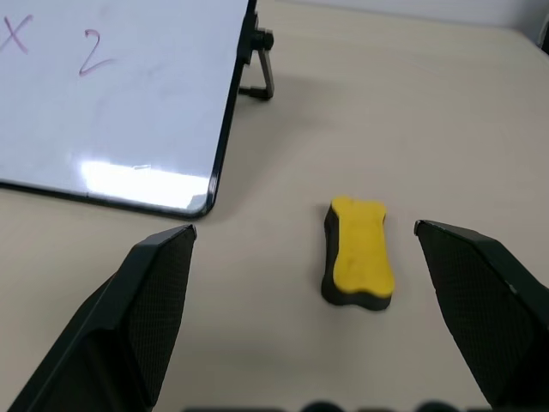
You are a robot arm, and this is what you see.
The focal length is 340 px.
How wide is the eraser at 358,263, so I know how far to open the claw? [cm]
3.5 cm
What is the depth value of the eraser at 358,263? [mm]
188 mm
